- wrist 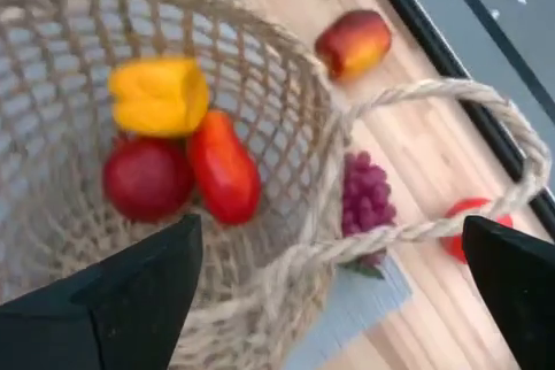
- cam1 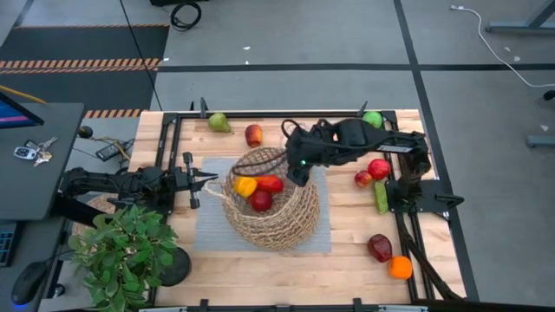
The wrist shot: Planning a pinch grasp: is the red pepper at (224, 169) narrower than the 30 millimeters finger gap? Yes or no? No.
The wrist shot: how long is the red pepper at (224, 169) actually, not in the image It comes to about 106 millimeters.
